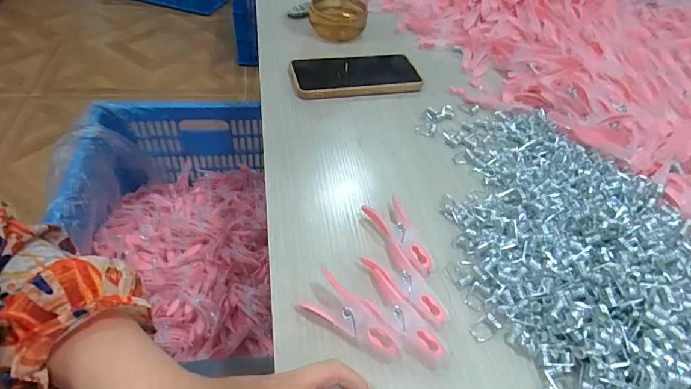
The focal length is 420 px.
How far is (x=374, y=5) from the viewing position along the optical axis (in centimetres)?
65.8

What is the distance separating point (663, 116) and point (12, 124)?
1.830m

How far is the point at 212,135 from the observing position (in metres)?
1.067

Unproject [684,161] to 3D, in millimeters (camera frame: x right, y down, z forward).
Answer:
(344, -34, 428)

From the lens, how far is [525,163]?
1.428 ft

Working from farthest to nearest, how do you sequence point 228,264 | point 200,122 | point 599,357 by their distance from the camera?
point 200,122, point 228,264, point 599,357

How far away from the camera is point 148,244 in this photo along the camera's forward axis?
2.653ft

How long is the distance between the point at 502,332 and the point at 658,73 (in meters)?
0.487

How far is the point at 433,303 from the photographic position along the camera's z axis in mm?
314

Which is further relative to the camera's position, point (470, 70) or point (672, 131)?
point (470, 70)

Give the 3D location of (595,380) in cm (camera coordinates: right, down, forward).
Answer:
(16.7, 12.4, 28.2)

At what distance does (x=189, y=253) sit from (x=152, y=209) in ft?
0.812

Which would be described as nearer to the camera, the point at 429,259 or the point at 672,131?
the point at 429,259

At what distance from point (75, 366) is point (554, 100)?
519 millimetres

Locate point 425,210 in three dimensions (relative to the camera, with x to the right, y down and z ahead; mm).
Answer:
(75, 15, 392)

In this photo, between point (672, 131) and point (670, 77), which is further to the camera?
point (670, 77)

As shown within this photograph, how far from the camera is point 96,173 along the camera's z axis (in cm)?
86.8

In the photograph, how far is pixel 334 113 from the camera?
1.549 feet

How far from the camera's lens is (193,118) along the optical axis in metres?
1.026

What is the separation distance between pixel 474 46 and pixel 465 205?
0.315 m

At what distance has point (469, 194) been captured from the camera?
15.91 inches

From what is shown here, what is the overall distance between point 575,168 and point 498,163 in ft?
0.244

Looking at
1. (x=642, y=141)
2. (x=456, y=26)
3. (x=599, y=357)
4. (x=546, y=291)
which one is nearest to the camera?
(x=599, y=357)
